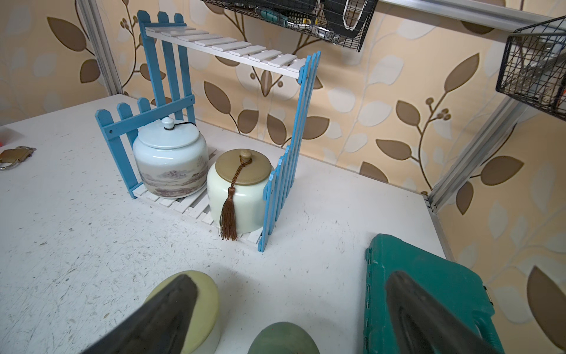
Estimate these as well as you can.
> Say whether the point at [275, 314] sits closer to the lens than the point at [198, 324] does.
No.
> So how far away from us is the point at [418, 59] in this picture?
Roughly 18.6 inches.
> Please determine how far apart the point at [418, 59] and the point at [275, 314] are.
Roughly 23.0 inches.
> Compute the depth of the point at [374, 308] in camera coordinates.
Roughly 11.1 inches.
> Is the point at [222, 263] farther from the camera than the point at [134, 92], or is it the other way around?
The point at [134, 92].
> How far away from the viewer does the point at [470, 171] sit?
Roughly 20.0 inches.
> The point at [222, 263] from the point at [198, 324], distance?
Roughly 5.3 inches.
